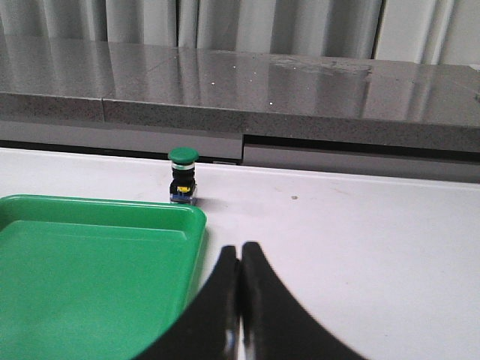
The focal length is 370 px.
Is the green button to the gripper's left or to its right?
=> left
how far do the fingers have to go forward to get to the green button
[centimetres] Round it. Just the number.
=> 34
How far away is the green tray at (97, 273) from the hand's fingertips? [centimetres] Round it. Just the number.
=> 30
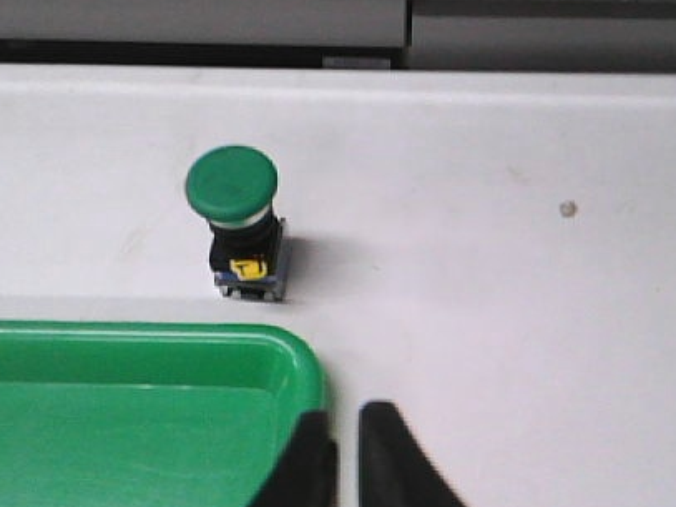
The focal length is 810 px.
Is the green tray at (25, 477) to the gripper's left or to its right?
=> left
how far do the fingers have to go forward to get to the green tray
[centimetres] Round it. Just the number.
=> 19
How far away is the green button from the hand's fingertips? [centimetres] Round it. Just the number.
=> 22
